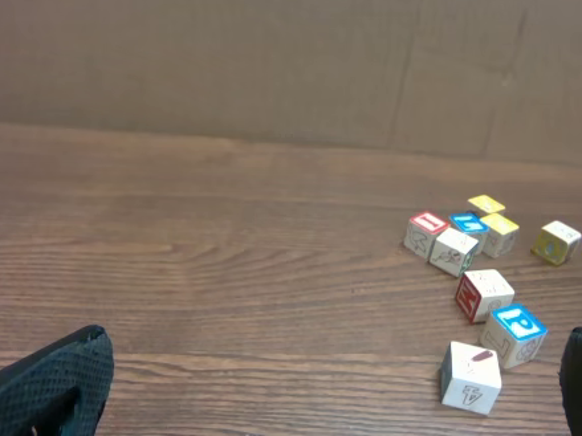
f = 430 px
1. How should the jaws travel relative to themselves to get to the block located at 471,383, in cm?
right by 8.7 cm / down by 14.6 cm / forward by 11.6 cm
